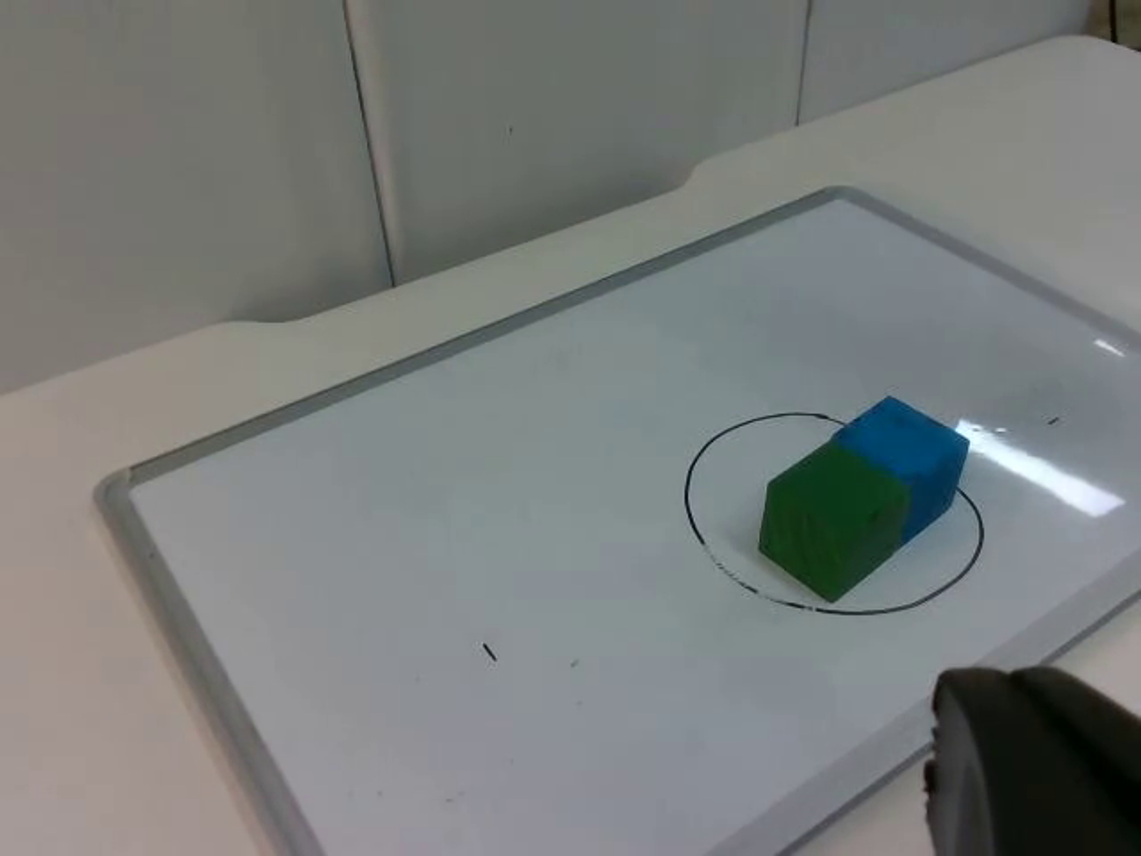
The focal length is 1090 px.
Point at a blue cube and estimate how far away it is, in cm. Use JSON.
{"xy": [910, 455], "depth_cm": 52.7}
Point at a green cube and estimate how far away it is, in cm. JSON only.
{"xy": [824, 516], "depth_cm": 50.2}
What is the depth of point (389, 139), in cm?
73.7
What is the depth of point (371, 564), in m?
0.556
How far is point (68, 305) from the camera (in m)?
0.678
